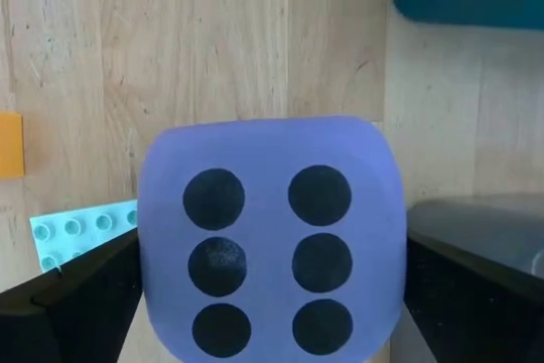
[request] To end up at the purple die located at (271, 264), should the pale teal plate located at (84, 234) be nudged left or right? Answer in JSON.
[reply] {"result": "right"}
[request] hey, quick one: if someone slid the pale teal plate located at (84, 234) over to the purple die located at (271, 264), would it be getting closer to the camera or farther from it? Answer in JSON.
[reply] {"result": "closer"}
